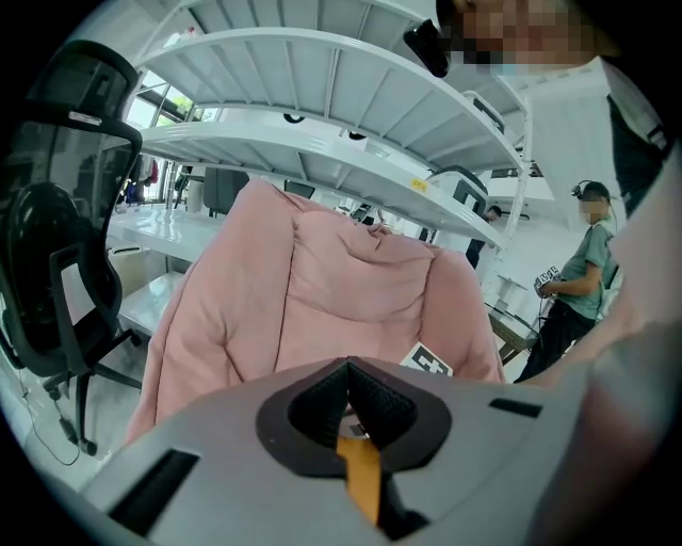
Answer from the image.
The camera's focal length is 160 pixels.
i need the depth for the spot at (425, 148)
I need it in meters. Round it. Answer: ~0.79 meters
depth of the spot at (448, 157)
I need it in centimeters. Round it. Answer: ~76 centimeters
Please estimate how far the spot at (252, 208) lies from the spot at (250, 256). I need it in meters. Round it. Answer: ~0.10 meters
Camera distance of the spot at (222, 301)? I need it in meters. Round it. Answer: ~0.18 meters
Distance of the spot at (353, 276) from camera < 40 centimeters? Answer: yes
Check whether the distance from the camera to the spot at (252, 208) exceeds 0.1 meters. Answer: yes
